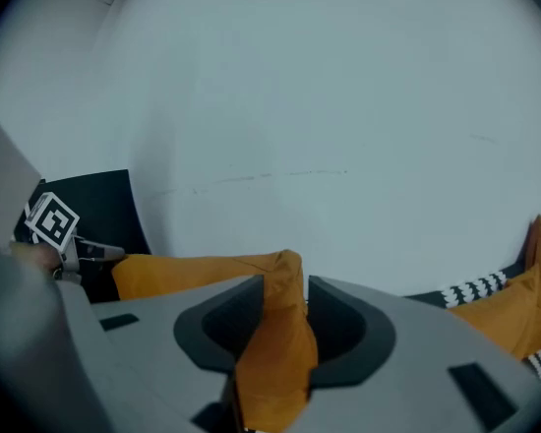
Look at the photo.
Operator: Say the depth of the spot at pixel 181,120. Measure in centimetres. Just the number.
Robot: 27.8
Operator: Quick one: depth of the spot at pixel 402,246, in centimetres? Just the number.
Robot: 22.8
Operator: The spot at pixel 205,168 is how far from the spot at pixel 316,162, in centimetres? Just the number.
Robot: 22.9
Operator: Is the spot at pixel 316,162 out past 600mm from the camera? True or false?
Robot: false
